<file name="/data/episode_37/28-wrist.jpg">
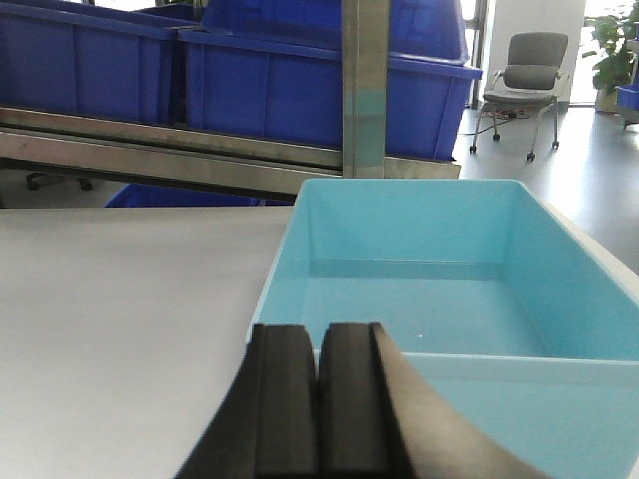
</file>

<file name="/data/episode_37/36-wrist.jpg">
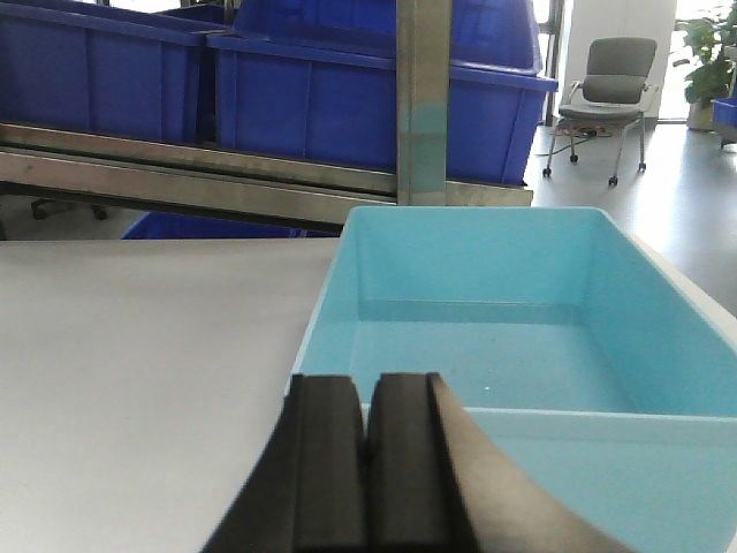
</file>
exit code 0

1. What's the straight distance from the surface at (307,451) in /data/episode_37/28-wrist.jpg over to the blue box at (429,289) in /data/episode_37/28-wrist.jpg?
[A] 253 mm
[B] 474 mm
B
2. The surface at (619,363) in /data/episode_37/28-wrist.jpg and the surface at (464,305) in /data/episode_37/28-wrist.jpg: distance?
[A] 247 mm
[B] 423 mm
A
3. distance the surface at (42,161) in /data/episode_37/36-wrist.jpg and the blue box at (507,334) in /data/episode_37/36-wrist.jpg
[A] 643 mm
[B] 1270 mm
A
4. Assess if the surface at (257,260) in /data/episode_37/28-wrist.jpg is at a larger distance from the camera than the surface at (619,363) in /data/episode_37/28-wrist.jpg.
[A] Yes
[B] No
A
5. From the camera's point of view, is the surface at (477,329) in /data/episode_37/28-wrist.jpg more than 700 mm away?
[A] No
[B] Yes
A
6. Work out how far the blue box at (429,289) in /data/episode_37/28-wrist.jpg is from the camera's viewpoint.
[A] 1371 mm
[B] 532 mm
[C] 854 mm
B
